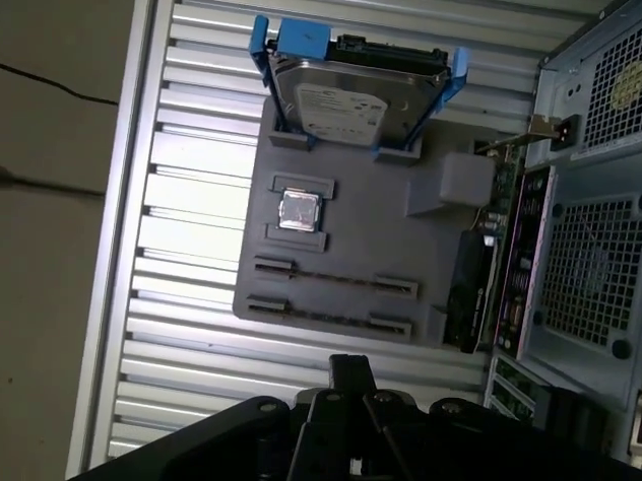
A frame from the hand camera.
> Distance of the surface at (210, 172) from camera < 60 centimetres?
yes
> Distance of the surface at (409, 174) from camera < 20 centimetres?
no
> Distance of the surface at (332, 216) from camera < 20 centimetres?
no
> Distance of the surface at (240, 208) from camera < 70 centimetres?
yes
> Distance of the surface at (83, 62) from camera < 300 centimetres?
yes
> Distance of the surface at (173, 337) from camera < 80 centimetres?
yes
